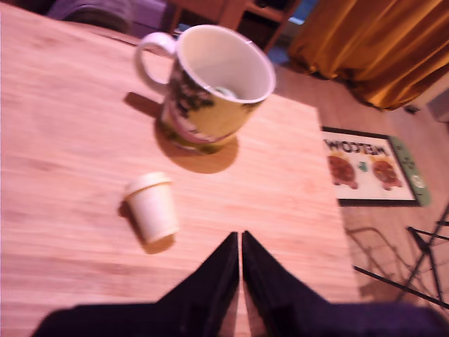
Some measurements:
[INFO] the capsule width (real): 3.0 centimetres
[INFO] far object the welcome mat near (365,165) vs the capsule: The welcome mat
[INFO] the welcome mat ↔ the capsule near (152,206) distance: 160.9 centimetres
